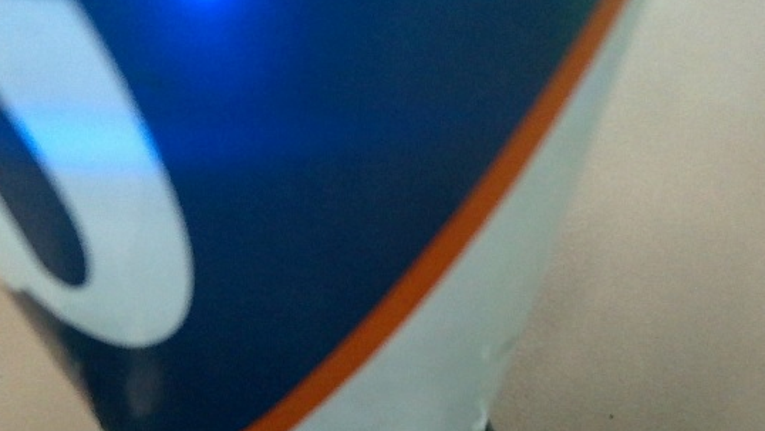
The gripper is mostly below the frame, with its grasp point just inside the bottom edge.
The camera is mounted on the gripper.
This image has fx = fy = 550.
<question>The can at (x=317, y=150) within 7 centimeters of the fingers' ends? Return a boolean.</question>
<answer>false</answer>
